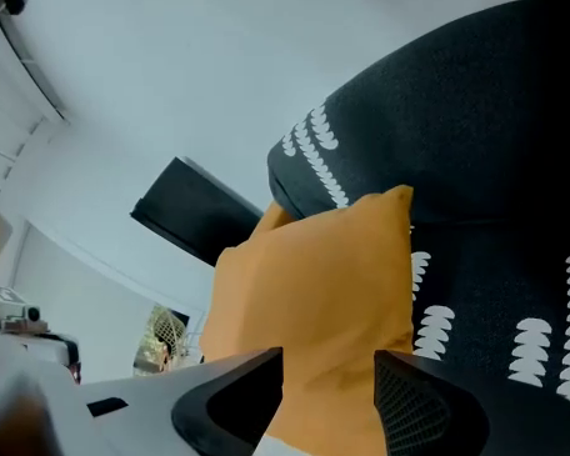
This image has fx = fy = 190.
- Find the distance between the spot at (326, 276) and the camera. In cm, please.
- That's 20.3 cm.
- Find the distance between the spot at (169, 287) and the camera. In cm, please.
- That's 168.0 cm.
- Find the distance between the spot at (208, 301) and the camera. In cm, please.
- That's 183.5 cm.
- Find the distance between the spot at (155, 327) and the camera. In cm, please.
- That's 159.8 cm.
